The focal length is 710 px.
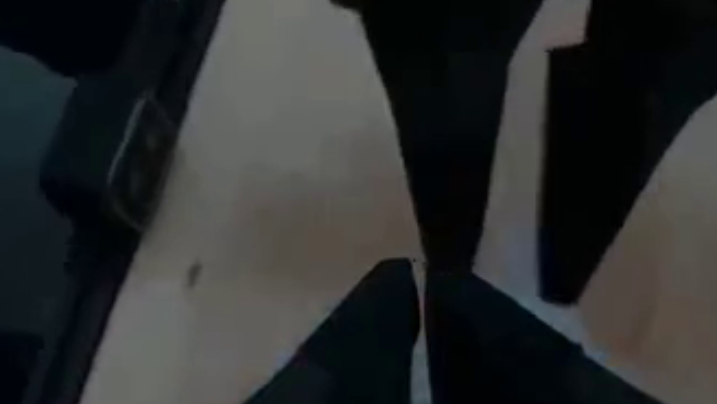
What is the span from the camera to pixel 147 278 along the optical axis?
27.4cm

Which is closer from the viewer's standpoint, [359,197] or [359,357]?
[359,357]

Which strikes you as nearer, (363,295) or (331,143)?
(363,295)

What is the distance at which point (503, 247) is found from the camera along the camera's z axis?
29.1cm

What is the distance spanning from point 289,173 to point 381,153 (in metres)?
0.040

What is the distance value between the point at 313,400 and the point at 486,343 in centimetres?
2.1

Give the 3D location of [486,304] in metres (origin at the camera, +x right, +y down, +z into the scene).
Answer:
(0.015, 0.012, 0.087)

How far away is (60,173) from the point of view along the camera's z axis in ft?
0.754

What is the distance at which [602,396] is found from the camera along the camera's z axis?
6.5 centimetres

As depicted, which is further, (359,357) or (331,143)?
(331,143)

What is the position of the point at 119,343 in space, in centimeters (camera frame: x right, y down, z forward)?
(-8.9, 5.3, 26.5)

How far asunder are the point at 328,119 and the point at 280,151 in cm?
2.6

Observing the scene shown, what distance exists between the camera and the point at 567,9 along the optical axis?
13.08 inches

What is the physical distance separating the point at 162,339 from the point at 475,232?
0.151 meters

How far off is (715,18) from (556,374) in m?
0.126

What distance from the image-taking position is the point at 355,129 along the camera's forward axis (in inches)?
11.92

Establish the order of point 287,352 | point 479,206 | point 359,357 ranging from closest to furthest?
point 359,357, point 479,206, point 287,352

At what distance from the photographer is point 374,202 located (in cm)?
29.3

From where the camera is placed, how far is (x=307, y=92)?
307mm

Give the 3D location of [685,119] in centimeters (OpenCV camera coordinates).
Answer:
(8.0, -2.0, 17.4)

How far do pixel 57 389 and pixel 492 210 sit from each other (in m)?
0.181

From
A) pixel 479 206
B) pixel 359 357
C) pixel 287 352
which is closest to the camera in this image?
pixel 359 357

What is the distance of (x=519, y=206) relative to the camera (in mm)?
298
